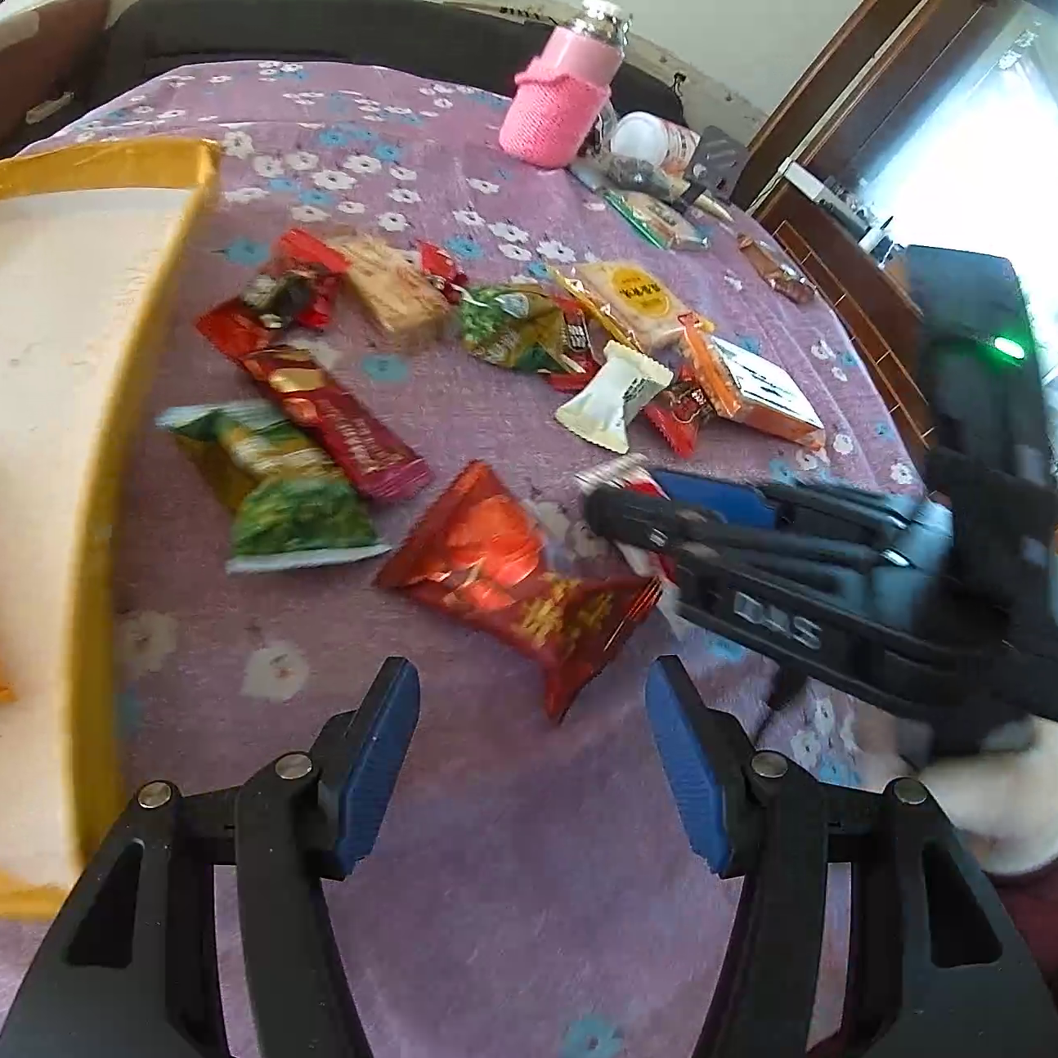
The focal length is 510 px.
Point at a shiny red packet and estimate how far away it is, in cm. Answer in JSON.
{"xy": [524, 584], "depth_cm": 14.0}
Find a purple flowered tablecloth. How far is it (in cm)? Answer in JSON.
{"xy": [476, 859], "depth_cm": 11.5}
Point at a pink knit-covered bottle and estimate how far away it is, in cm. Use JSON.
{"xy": [559, 107], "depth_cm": 32.3}
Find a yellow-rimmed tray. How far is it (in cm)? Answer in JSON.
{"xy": [141, 344], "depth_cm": 10.5}
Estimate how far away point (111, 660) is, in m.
0.094
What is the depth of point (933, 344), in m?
0.071
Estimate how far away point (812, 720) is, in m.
0.193
